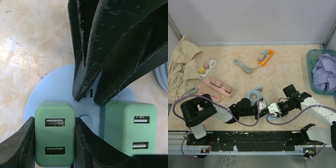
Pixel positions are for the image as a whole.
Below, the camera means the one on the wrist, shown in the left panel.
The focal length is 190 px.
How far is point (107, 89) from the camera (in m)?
0.15
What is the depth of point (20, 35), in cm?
18.6
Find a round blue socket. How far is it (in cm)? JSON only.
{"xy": [51, 87], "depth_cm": 17.4}
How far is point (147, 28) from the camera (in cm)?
11.3
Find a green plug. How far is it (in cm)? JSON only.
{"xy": [55, 114], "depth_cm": 11.9}
